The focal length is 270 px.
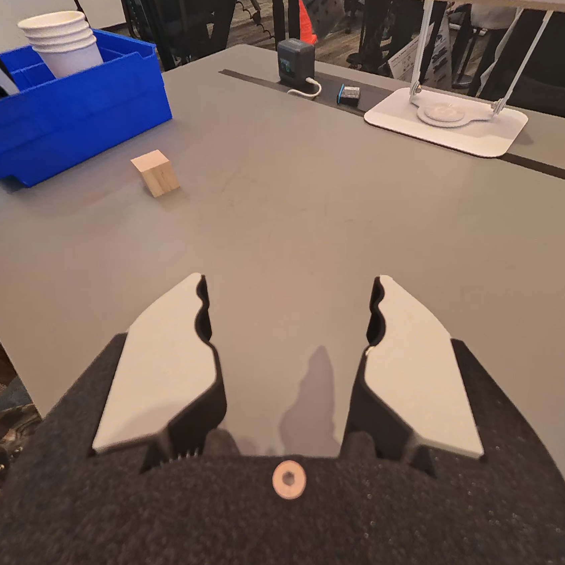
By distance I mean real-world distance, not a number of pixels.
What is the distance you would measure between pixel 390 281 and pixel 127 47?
63.1 cm

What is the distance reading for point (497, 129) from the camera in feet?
1.370

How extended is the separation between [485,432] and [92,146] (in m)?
0.579

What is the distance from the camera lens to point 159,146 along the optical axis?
468mm

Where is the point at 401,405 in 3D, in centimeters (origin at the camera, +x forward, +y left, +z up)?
(6.4, -3.0, -3.1)

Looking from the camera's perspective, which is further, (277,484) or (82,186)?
(82,186)

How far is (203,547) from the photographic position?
1.57 inches

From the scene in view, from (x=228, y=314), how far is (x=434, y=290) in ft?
0.667

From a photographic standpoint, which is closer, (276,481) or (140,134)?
(276,481)

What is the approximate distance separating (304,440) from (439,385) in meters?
0.154

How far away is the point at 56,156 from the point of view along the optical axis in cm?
42.2

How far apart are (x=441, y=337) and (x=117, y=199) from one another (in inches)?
16.95

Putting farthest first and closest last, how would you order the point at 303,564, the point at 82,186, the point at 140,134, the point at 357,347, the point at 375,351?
1. the point at 140,134
2. the point at 82,186
3. the point at 357,347
4. the point at 375,351
5. the point at 303,564

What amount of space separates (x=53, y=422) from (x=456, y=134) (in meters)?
0.545

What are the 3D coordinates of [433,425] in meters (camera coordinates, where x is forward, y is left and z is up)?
(0.060, -0.035, -0.033)

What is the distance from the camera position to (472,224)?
307 millimetres

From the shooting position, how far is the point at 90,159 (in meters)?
0.457

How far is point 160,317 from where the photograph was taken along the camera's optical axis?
0.095 metres

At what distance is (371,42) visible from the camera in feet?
7.296

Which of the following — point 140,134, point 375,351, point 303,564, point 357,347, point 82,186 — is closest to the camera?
point 303,564

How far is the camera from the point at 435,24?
3.461 ft

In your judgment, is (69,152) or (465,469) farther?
(69,152)

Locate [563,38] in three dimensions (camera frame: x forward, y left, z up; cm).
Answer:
(76.6, -80.2, 68.9)
